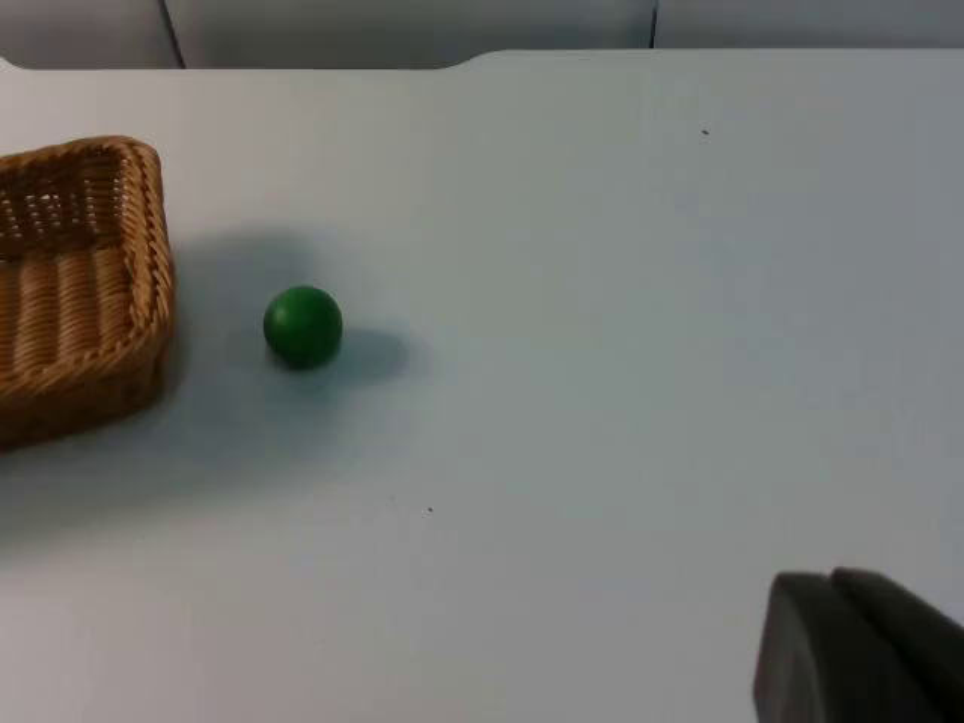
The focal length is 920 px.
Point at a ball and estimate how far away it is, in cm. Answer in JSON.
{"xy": [303, 317], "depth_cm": 50.6}
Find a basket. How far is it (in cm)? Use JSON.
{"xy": [85, 255], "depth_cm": 58.5}
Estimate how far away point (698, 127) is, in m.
0.676
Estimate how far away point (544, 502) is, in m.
0.463
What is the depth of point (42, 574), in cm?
44.5
